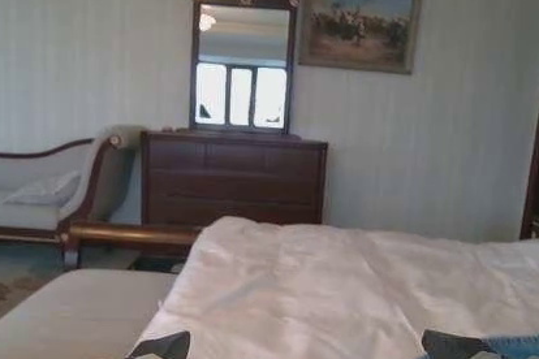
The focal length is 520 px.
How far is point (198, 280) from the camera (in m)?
1.100
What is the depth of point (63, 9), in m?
3.458
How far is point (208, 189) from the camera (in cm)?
323.9
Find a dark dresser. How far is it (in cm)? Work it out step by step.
Location: (205, 177)
Endpoints: (142, 176), (323, 181)
Size in pixels = sqrt((323 - 142)^2 + (181 - 176)^2) = 181 px
Real size: about 113.4 cm
Distance from the camera = focal length * real size / size in pixels = 520 * 113.4 / 181 = 325.8 cm
